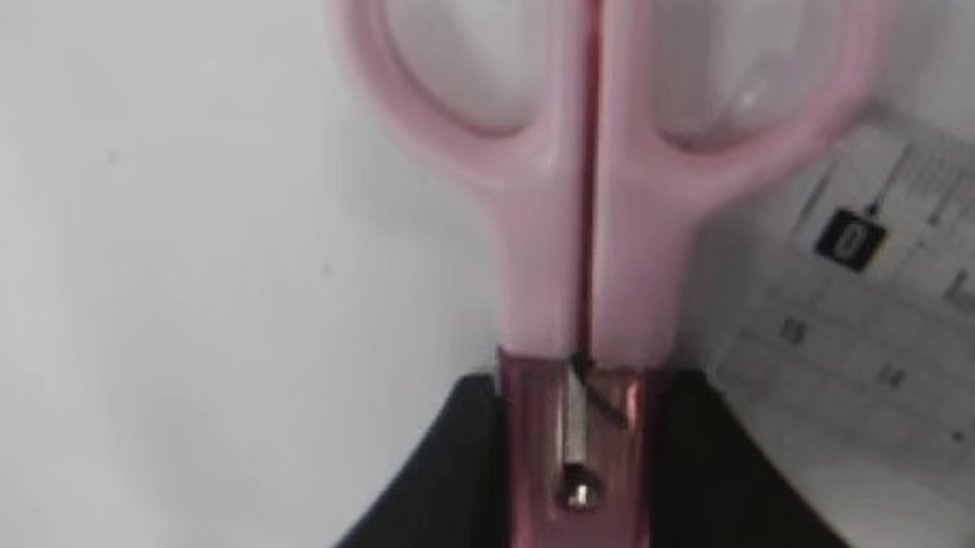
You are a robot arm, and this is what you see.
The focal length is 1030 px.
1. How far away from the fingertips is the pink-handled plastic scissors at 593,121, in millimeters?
My estimate: 37 millimeters.
